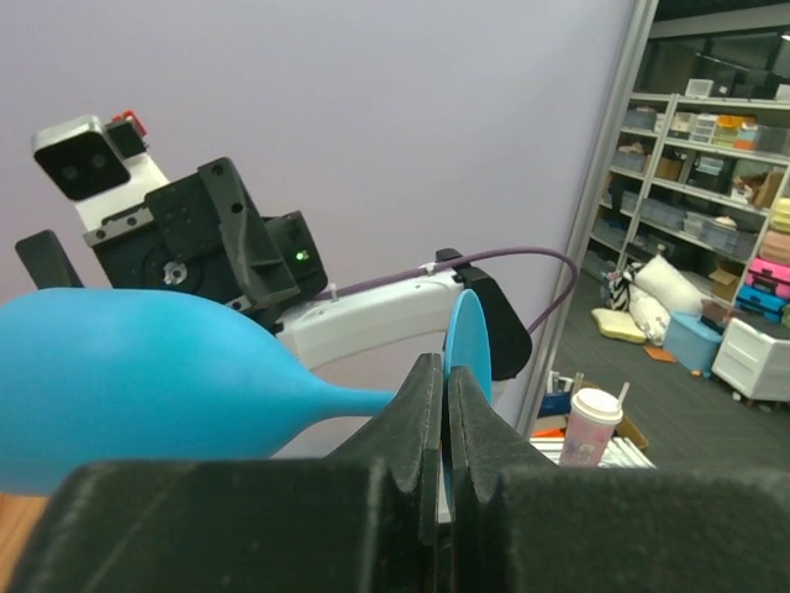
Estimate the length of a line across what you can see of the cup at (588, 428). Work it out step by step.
Actual span ≈ 7.6 cm
Edges: (568, 424), (612, 433)
Apparent span = √((612 - 568)² + (433 - 424)²) = 45 px
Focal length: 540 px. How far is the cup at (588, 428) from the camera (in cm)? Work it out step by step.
Depth = focal length · actual span / apparent span = 540 · 7.6 / 45 = 91.2 cm
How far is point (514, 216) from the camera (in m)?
0.876
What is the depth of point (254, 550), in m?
0.030
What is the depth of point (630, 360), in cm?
383.2
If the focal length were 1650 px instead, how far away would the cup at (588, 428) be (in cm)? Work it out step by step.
Depth = focal length · actual span / apparent span = 1650 · 7.6 / 45 = 278.7 cm
